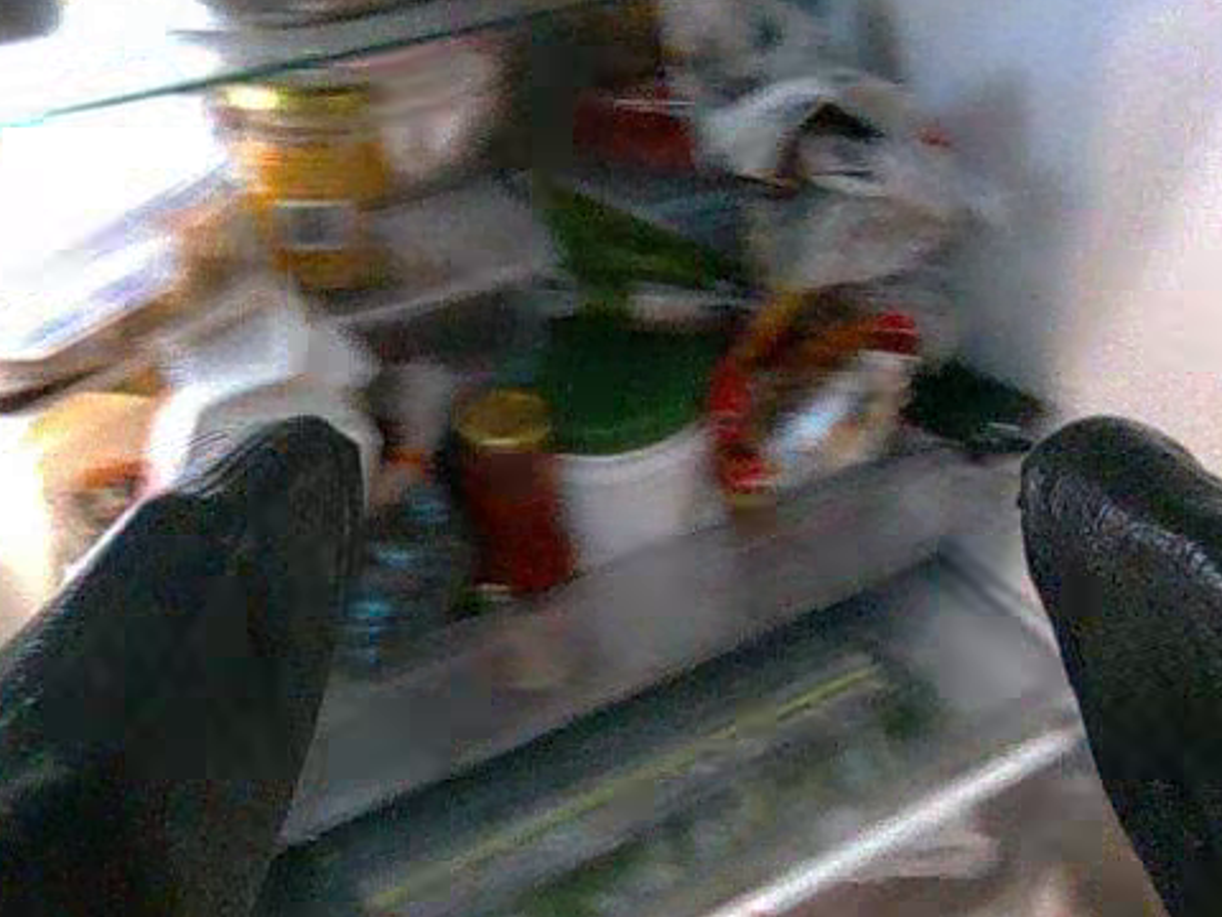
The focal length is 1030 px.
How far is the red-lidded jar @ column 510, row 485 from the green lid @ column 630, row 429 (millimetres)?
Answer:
62 millimetres
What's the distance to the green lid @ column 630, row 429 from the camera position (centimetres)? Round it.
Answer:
47 centimetres
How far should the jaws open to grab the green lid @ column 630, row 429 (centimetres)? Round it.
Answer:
8 centimetres
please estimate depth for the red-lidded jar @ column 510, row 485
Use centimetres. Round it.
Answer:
45 centimetres
